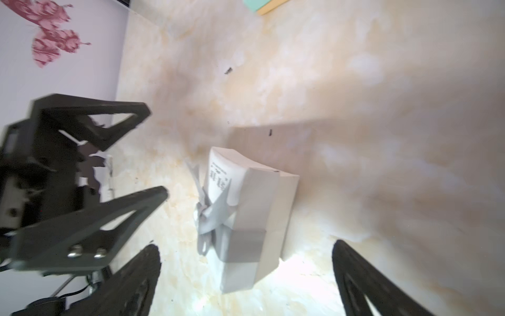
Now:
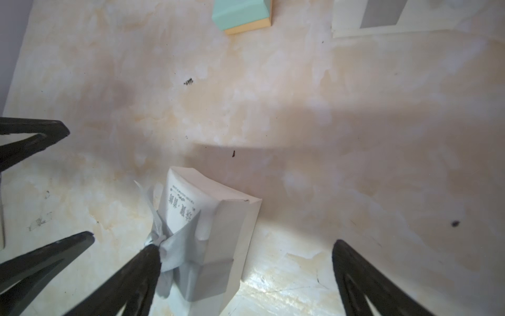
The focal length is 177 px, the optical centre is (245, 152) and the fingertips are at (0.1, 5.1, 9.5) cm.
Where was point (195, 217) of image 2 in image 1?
[227, 186]
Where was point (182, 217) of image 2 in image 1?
[218, 187]
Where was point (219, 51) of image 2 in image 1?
[254, 34]
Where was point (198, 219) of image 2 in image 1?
[229, 187]
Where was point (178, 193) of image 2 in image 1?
[216, 167]
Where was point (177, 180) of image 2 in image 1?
[215, 157]
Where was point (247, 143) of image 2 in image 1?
[283, 120]
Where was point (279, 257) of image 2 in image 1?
[321, 239]
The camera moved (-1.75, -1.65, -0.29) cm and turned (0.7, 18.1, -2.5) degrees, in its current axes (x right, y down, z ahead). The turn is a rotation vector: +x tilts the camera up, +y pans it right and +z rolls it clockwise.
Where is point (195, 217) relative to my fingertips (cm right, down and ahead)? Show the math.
Same point in image 1: (227, 186)
Lens distortion: small
With the camera's turn undone = (227, 186) rotated by (-0.7, -18.1, 2.5) degrees = (165, 189)
Shift in x = 165 − 195 = -30 px
Pixels from centre = 165 − 245 = -80 px
Depth = (focal length × move right − pixels from centre × move ahead) ÷ shift = (177 × (-1.75) − (-80) × (-0.29)) ÷ (-30) = (-309.75 − 23.2) ÷ (-30) = -332.95 ÷ (-30) = 11.1 cm
Right of the camera ≈ -3.2 cm
Down from the camera ≈ 3.8 cm
From the fingertips = (right, down, depth) − fingertips = (-3.2, 3.8, 11.1) − (0.1, 5.1, 9.5) = (-3.3, -1.3, 1.6) cm
Between the fingers? no
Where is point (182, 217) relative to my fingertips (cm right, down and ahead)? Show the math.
Same point in image 1: (218, 187)
Lens distortion: small
With the camera's turn undone = (218, 187) rotated by (-0.7, -18.1, 2.5) degrees = (154, 191)
Shift in x = 154 − 182 = -28 px
Pixels from centre = 154 − 245 = -91 px
Depth = (focal length × move right − pixels from centre × move ahead) ÷ shift = (177 × (-1.75) − (-91) × (-0.29)) ÷ (-28) = (-309.75 − 26.39) ÷ (-28) = -336.14 ÷ (-28) = 12.0 cm
Right of the camera ≈ -4.3 cm
Down from the camera ≈ 4.1 cm
From the fingertips = (right, down, depth) − fingertips = (-4.3, 4.1, 12.0) − (0.1, 5.1, 9.5) = (-4.4, -1.0, 2.5) cm
Between the fingers? no
